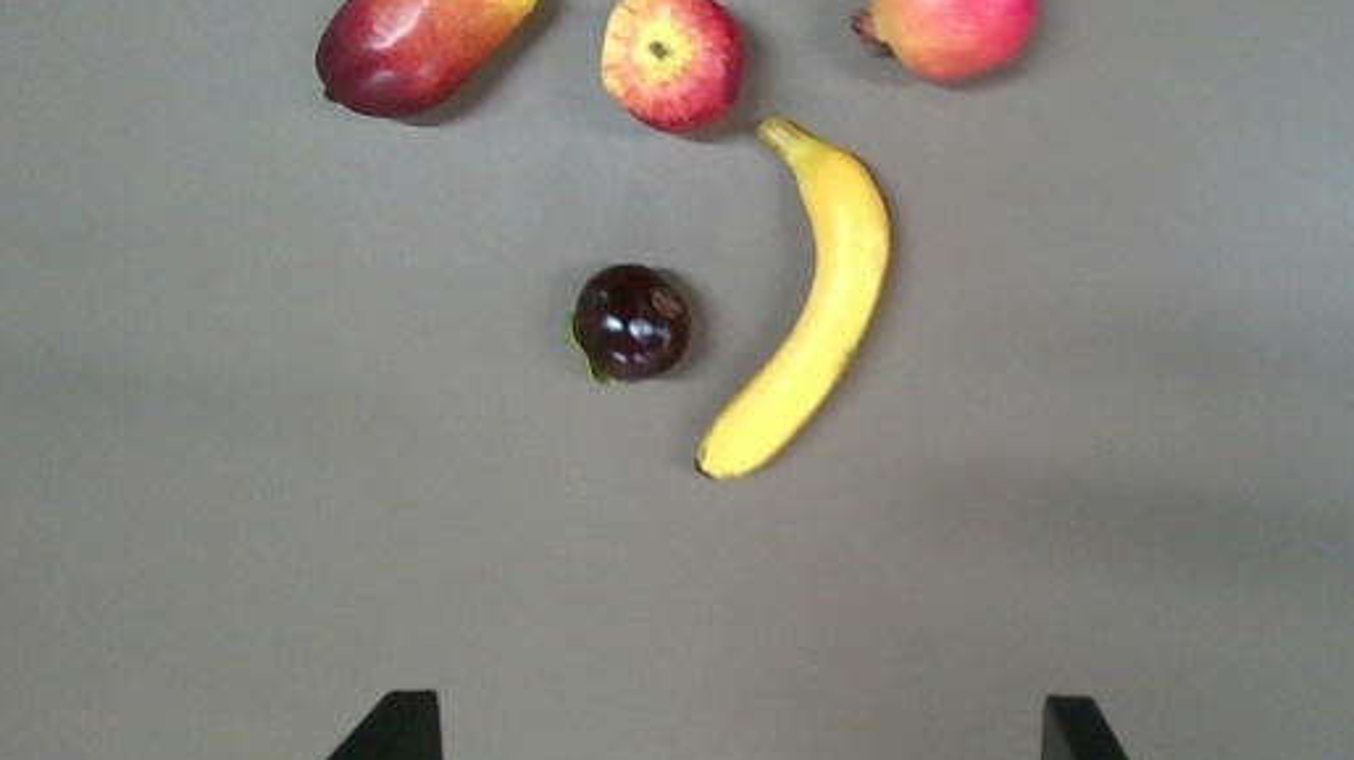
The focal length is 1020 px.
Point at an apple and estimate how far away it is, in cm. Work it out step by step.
Pixel: (671, 64)
Endpoints: (602, 48), (740, 65)
Size in pixels = √((740 - 602)² + (65 - 48)²) = 139 px
True size ≈ 6.5 cm
Distance from the camera = focal length × true size / size in pixels = 1020 × 6.5 / 139 = 47.7 cm
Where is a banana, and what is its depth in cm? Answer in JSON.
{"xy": [800, 377], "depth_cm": 52.0}
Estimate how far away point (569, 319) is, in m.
0.563
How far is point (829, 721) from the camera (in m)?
0.586
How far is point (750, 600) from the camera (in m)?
0.579
